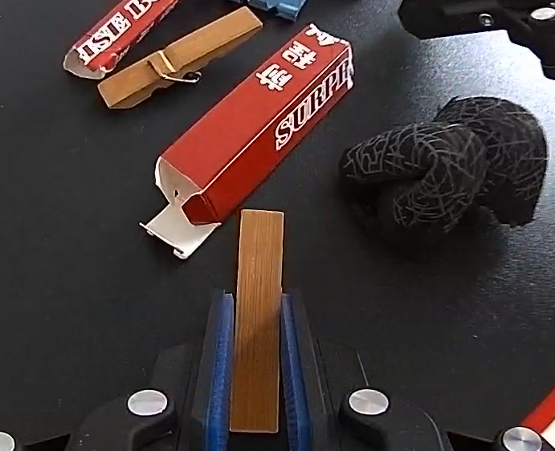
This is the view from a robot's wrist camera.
flat wooden clip visible - yes
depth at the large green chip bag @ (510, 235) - not in the image
